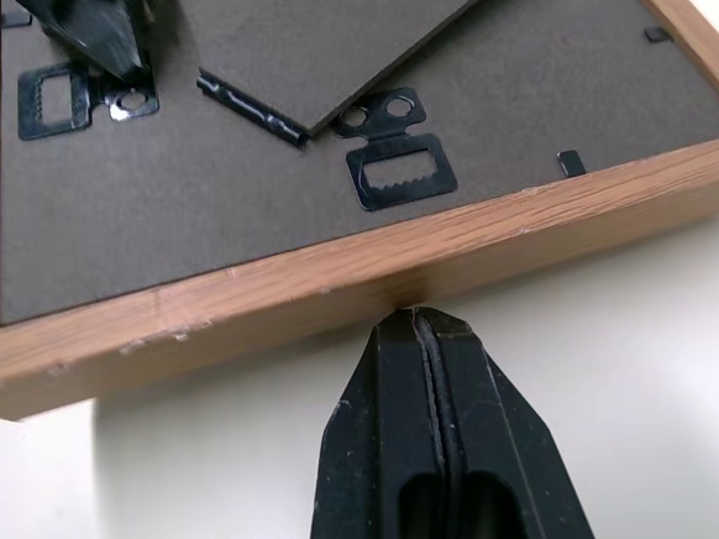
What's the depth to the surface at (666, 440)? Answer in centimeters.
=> ~9.9 centimeters.
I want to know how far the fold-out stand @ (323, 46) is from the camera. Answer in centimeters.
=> ~10.8 centimeters.
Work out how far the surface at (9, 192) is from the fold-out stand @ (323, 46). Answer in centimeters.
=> ~7.0 centimeters.
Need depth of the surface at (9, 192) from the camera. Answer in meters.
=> ~0.095 meters.
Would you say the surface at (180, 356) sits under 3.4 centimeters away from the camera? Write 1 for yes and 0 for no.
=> 0
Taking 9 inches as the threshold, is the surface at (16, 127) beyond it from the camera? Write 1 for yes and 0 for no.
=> 0
